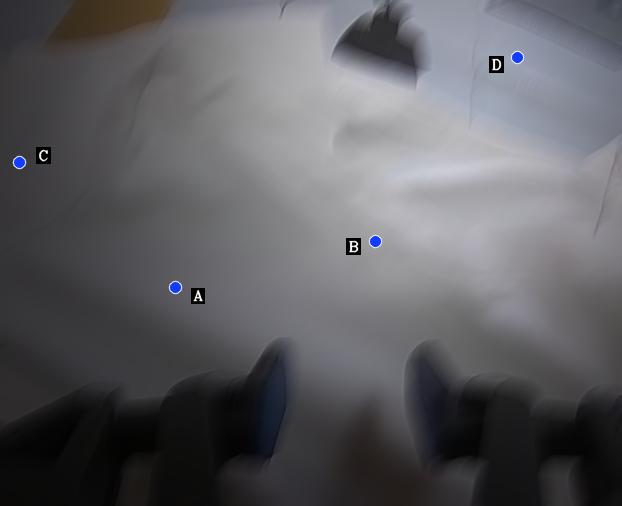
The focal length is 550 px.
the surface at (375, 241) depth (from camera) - 23.4 cm
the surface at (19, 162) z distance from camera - 23.5 cm
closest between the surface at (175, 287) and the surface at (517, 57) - the surface at (175, 287)
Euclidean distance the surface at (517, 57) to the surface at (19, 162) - 33.0 cm
